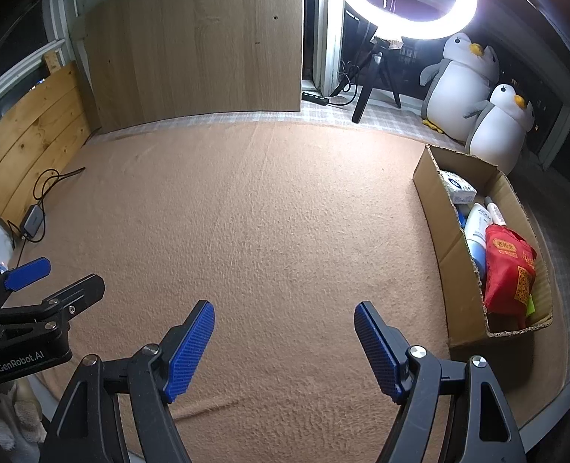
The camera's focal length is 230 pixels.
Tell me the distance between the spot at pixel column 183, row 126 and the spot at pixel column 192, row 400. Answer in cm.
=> About 47.7 cm.
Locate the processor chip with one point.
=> Not found.
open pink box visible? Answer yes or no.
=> No.
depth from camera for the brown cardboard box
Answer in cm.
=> About 22.0 cm.
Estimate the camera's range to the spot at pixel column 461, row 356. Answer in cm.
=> About 16.3 cm.
